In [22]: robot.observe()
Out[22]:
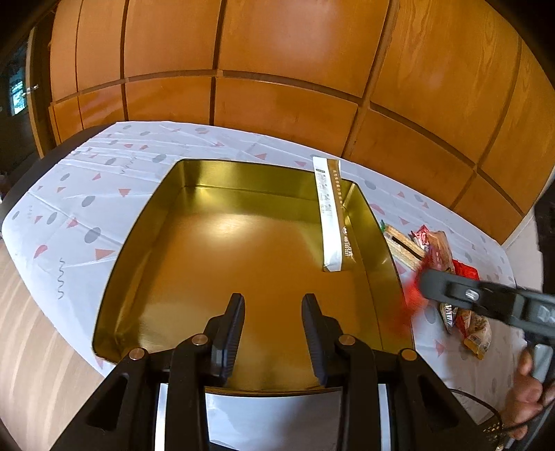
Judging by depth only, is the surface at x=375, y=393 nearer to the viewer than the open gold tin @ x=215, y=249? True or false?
true
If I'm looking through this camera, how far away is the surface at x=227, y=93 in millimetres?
450 millimeters
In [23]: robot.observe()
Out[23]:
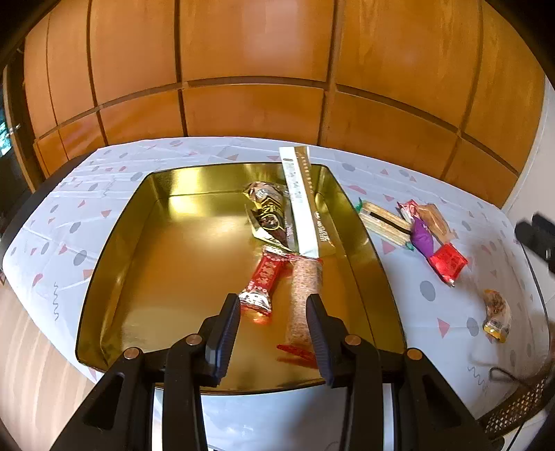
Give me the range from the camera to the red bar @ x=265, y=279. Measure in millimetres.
204 millimeters
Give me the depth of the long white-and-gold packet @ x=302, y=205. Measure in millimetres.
258 millimeters
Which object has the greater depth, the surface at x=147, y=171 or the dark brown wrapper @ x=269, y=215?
the surface at x=147, y=171
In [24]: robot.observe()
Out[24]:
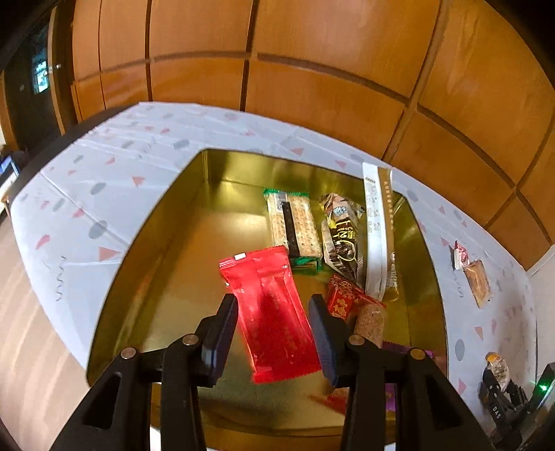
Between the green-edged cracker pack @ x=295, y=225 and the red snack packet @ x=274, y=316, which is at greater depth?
the green-edged cracker pack
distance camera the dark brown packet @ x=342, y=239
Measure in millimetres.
208 millimeters
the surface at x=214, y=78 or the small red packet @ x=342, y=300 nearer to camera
the small red packet @ x=342, y=300
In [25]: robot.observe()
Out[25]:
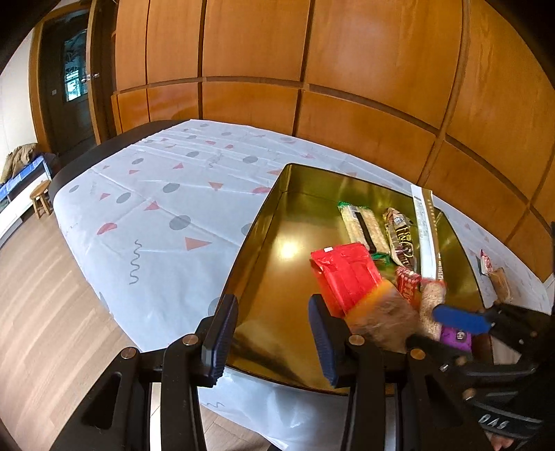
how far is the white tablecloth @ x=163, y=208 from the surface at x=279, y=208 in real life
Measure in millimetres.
174 millimeters
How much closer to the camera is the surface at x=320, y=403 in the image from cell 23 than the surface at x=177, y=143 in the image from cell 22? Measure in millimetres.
267 millimeters
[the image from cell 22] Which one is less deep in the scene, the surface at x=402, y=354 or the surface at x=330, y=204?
the surface at x=402, y=354
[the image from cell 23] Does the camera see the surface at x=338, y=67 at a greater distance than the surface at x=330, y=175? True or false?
true
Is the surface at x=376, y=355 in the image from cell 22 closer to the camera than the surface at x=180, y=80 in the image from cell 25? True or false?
true
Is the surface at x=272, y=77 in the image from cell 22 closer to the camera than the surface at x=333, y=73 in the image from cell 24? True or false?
false
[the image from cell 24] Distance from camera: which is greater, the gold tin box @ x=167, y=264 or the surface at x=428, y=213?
the surface at x=428, y=213
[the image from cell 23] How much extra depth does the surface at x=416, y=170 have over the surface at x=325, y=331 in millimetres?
397 millimeters
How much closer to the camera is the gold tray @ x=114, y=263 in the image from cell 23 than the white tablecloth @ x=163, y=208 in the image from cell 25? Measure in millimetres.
95 millimeters
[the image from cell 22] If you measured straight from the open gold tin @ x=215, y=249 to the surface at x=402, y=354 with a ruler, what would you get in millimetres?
222 millimeters
